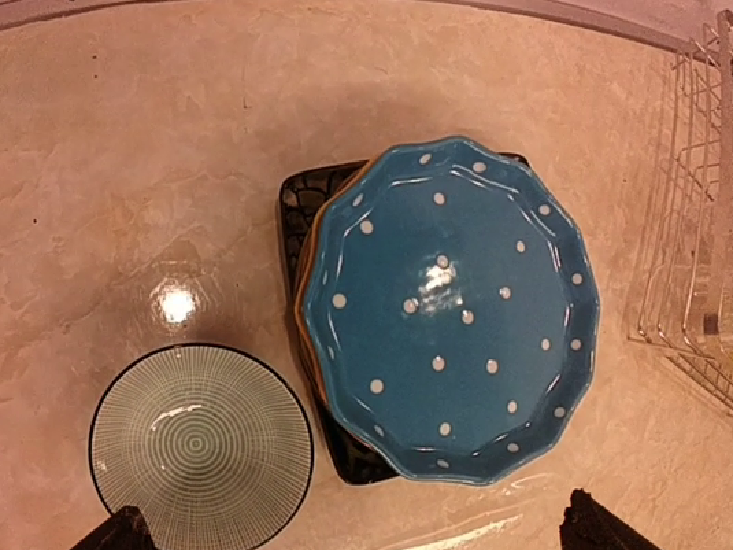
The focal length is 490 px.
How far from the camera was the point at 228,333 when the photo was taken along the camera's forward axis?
0.918 ft

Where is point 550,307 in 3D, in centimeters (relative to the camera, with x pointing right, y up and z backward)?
(11.9, -2.0, -29.8)

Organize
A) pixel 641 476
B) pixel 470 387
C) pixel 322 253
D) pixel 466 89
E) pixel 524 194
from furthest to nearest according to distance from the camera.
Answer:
pixel 641 476, pixel 466 89, pixel 524 194, pixel 470 387, pixel 322 253

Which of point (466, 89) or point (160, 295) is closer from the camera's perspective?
point (160, 295)

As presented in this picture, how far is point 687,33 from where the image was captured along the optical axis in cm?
50.2

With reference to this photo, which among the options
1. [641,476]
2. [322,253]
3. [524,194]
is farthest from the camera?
[641,476]

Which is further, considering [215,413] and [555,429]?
[555,429]

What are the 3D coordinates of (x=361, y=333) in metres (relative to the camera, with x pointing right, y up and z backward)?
(-0.003, -0.030, -0.248)

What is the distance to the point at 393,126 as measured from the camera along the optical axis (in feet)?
1.097

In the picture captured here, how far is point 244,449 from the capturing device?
9.72 inches

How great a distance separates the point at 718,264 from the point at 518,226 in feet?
0.582

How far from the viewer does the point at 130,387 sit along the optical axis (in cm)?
21.2

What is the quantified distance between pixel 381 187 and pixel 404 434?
0.133 m

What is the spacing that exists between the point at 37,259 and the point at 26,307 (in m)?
0.030

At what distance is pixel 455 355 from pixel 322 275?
0.296 ft

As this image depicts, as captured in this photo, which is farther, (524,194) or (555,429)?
(524,194)

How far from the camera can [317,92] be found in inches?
12.49

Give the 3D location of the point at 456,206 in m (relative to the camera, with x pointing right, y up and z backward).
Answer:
(0.054, 0.041, -0.283)

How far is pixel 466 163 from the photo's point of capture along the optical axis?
0.930 feet

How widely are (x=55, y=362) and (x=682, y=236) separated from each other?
1.869 ft

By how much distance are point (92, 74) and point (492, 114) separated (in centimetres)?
29.8

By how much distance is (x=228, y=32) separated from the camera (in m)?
0.300

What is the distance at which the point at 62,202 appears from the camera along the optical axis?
253 mm
